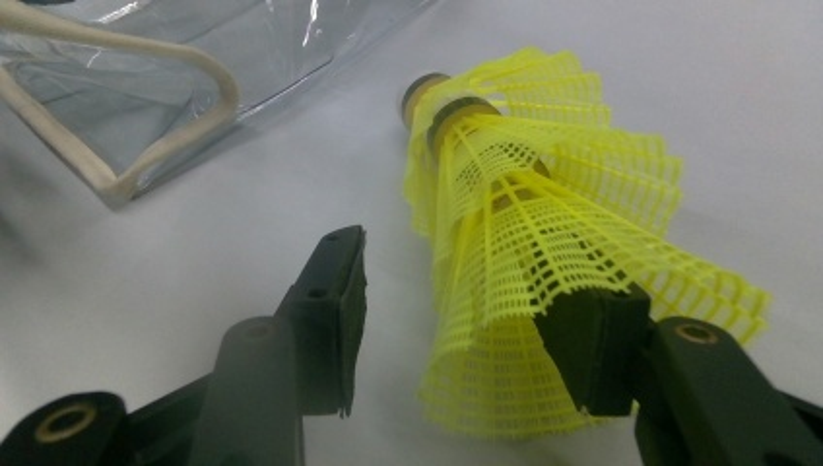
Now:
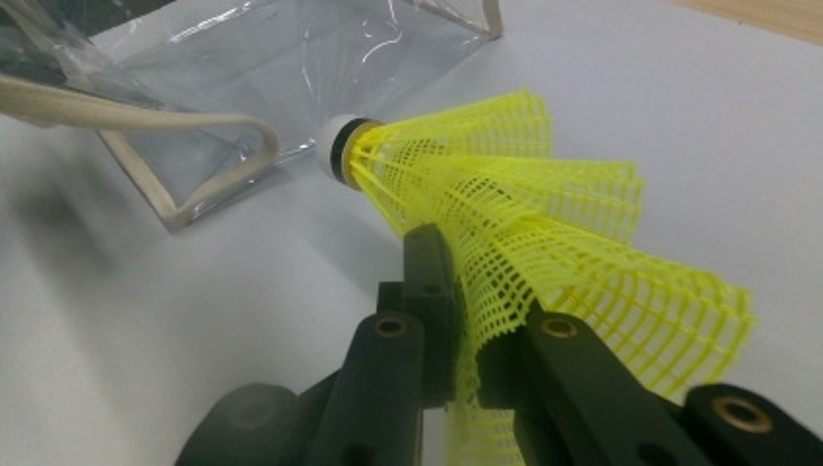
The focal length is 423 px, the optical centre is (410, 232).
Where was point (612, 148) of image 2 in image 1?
[631, 56]
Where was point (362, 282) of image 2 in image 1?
hidden
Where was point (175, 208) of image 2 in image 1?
[115, 177]
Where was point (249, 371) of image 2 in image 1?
hidden
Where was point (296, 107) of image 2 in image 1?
[256, 63]
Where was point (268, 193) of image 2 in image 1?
[232, 152]
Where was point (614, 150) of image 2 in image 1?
[634, 58]
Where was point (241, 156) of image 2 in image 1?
[195, 115]
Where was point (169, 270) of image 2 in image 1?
[113, 253]
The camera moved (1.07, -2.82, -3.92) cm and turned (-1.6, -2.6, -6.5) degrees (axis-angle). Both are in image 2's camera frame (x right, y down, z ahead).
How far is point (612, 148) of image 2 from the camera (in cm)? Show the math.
Match in image 1: (631, 56)
Lens distortion: small
Without the rotation = (631, 56) rotated by (1.6, 2.6, 6.5) degrees = (679, 66)
Shift in y = 66 − 148 = -82 px
Pixels from centre = 66 − 232 = -166 px
Depth = (focal length × move down − pixels from centre × move ahead) / shift = (423 × (-2.82) − (-166) × (-3.92)) / (-82) = (-1192.86 − 650.72) / (-82) = -1843.58 / (-82) = 22.5 cm
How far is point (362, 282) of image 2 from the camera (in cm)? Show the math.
Match in image 1: hidden, so can't triangulate
Depth ≈ 19.1 cm
